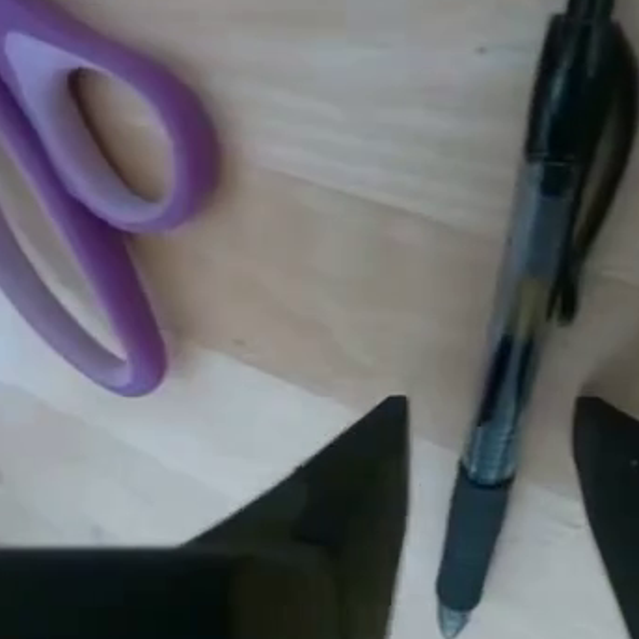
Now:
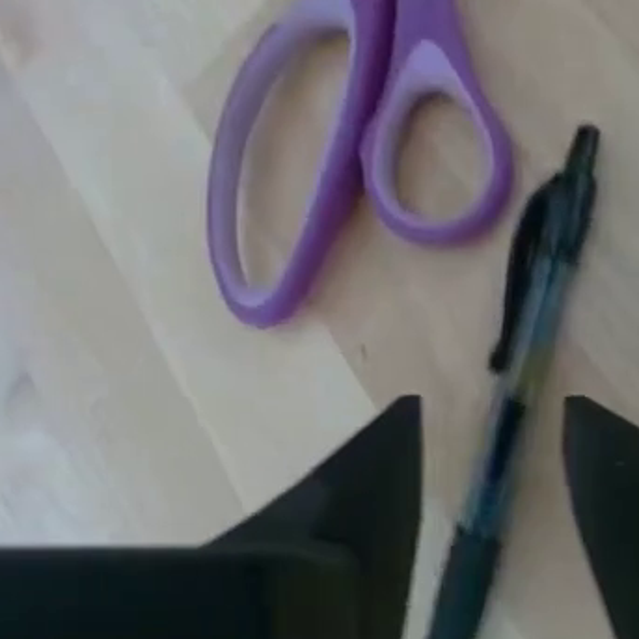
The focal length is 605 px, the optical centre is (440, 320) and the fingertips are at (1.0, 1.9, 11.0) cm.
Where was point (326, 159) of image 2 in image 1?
[53, 218]
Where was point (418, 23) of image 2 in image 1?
out of view
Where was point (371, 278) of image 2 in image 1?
[188, 276]
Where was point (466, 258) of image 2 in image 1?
[232, 197]
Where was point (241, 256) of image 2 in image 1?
[96, 337]
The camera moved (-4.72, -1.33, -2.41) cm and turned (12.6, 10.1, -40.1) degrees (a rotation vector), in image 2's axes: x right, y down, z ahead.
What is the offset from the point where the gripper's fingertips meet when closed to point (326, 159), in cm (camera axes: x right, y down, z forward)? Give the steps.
In image 1: (53, 218)
Lens distortion: small
With the camera's turn undone = (53, 218) rotated by (-12.6, -10.1, 40.1) degrees = (52, 64)
Disparity in x = 52 − 326 = -274 px
Pixels from centre = 52 − 440 = -388 px
Depth = (focal length × move right − pixels from centre × move ahead) ÷ disparity = (605 × (-4.72) − (-388) × (-2.41)) ÷ (-274) = (-2855.6 − 935.08) ÷ (-274) = -3790.68 ÷ (-274) = 13.8 cm
Right of the camera = (x − centre x) × depth ÷ focal length = (326 − 440) × 13.8 ÷ 605 = -2.6 cm
Down from the camera = (y − centre y) × depth ÷ focal length = (159 − 320) × 13.8 ÷ 605 = -3.7 cm
From the fingertips = (right, down, depth) − fingertips = (-2.6, -3.7, 13.8) − (1.0, 1.9, 11.0) = (-3.6, -5.6, 2.8) cm
Between the fingers? no
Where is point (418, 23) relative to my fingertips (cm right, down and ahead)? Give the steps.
In image 1: out of view, so can't triangulate
Depth by eye ≈ 13.4 cm
Right of the camera = (x − centre x) × depth ÷ focal length = (418 − 440) × 13.4 ÷ 605 = -0.5 cm
Down from the camera = (y − centre y) × depth ÷ focal length = (23 − 320) × 13.4 ÷ 605 = -6.6 cm
From the fingertips = (right, down, depth) − fingertips = (-0.5, -6.6, 13.4) − (1.0, 1.9, 11.0) = (-1.5, -8.5, 2.4) cm
Between the fingers? no
